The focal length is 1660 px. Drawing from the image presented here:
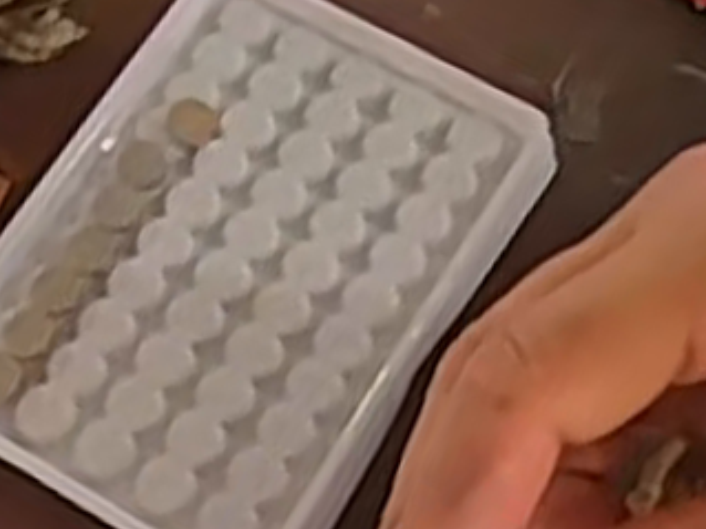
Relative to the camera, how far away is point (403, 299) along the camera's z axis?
0.373 metres

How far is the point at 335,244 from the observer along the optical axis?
0.378 metres

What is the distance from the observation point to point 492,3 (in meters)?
0.431

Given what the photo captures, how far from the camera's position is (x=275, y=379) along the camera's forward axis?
0.366 metres

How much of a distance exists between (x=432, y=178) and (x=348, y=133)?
0.023m

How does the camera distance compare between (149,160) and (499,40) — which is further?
(499,40)

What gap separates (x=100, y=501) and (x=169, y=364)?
0.033m

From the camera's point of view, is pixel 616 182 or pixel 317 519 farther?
pixel 616 182

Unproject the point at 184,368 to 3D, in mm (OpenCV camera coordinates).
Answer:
(-37, 23, 370)

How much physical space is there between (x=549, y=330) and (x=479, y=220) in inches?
5.62

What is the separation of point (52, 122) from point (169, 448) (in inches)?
4.00

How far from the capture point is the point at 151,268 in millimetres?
379

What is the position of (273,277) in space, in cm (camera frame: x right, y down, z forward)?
(-1.8, 0.3, 37.6)

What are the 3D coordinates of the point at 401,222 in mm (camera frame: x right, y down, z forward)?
(11, -10, 380)

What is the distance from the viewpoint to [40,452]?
36.6cm

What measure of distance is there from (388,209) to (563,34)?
7.9 centimetres

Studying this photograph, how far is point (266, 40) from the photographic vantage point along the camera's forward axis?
400 mm

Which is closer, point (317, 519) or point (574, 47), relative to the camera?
point (317, 519)

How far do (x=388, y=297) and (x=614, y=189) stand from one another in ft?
0.240

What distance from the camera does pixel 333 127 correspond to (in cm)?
38.9

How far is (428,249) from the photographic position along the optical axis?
14.84 inches
